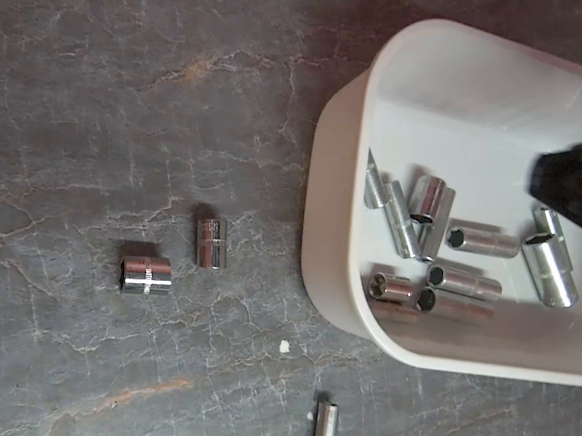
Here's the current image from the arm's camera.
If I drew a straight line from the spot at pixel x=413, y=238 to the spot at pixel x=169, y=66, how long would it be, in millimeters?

185

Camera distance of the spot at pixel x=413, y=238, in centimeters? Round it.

33

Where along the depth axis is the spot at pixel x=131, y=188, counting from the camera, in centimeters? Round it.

24

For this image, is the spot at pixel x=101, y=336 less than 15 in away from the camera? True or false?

true

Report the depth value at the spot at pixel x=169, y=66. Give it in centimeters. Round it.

26

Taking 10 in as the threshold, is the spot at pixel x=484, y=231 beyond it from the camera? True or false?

true

